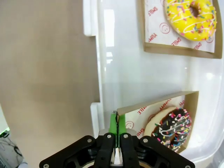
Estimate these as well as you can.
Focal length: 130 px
Going straight from the point at x=154, y=18 to the chocolate sprinkle donut at x=172, y=128 covers one hundred sixty millimetres.
Of the point at x=46, y=99 and the chocolate sprinkle donut at x=172, y=128, the one farther from the camera is the point at x=46, y=99.
In the comparison between the point at x=145, y=152 and the point at x=154, y=18, the closer to the camera is the point at x=145, y=152.
Between the point at x=72, y=47 and the point at x=92, y=146, the lens is nearest to the point at x=92, y=146.
The depth at the point at x=50, y=91 is two hundred twelve millimetres.
In this image, the depth of the point at x=187, y=91 is roughly one hundred ninety-five millimetres.
